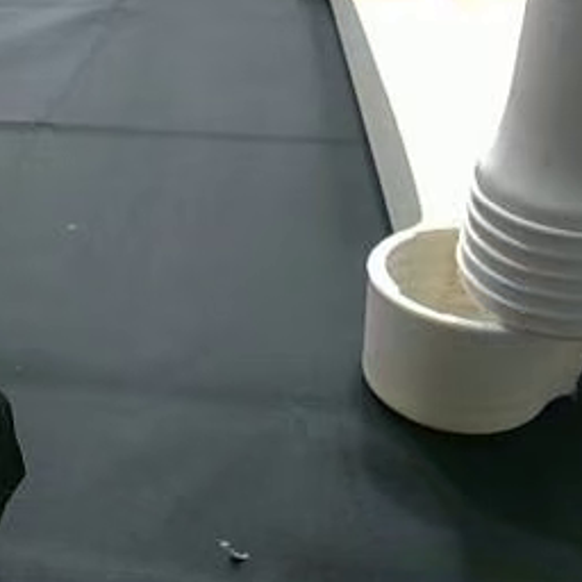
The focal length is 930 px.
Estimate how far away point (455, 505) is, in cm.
21.7
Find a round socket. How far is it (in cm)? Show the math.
Position in the image: (462, 362)
Endpoints: (369, 277), (539, 410)
Size in pixels = sqrt((539 - 369)^2 + (410 - 277)^2) = 216 px
True size: about 5.4 cm
Distance = focal length * true size / size in pixels = 930 * 5.4 / 216 = 23.2 cm
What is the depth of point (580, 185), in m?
0.196
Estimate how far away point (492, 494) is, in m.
0.220
